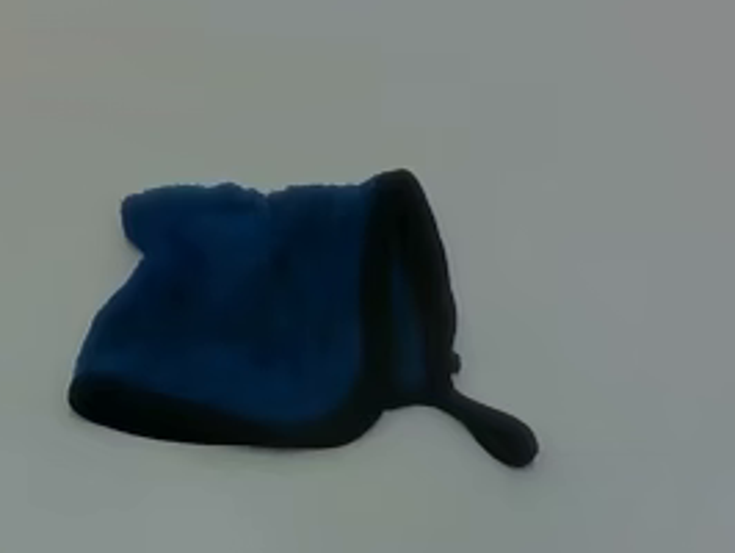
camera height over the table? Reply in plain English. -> It's 46.3 cm up.
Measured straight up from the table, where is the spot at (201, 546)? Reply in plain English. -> Its height is 0.0 cm.
